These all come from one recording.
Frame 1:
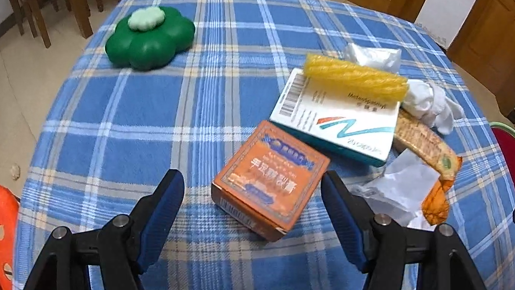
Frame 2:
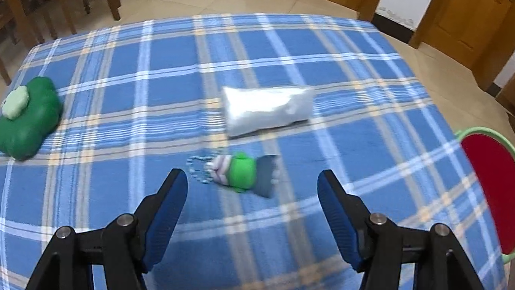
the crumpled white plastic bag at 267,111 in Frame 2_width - 32 mm
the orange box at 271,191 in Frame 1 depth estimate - 106 mm
